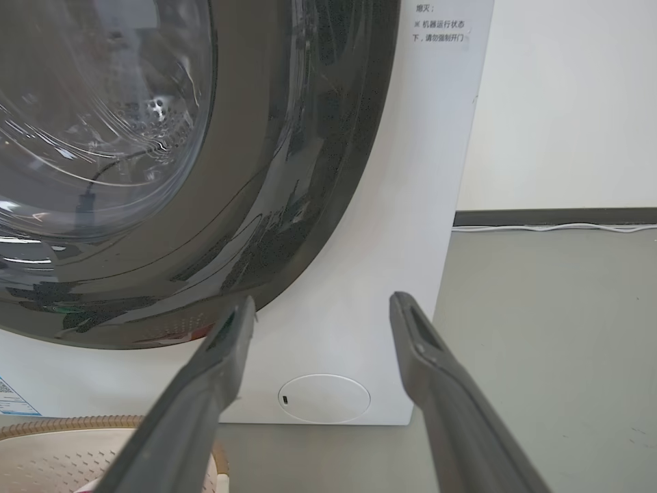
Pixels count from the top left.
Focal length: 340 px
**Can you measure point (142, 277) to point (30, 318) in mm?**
126 millimeters

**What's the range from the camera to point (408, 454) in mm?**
414 millimeters

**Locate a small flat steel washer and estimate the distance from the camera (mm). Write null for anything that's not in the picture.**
null

